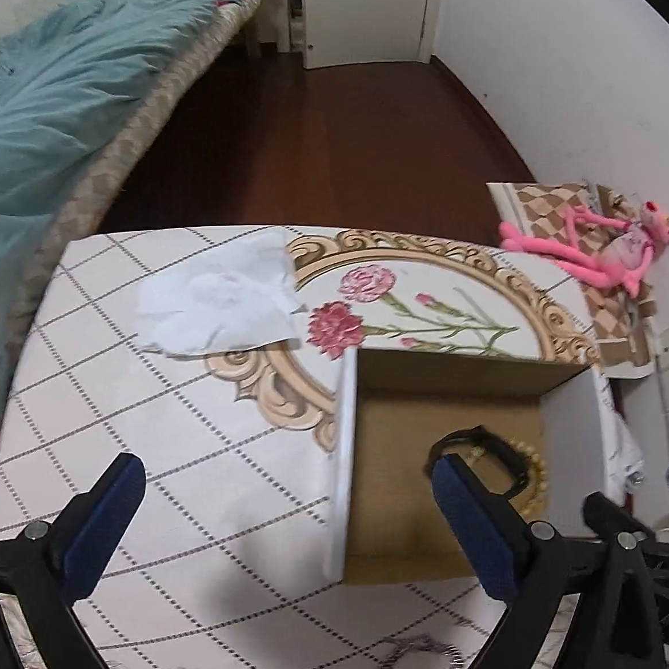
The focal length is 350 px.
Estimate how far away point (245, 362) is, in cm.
25.9
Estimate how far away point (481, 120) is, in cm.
115.0
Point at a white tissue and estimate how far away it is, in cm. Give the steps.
Location: (232, 297)
Edge pixels: (136, 317), (294, 281)
Size in the image = √((294 - 136)² + (317 - 281)²) = 162 px
Physical size ≈ 13.4 cm
Depth = focal length · physical size / size in the image = 350 · 13.4 / 162 = 29.0 cm
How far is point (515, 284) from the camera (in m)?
0.280
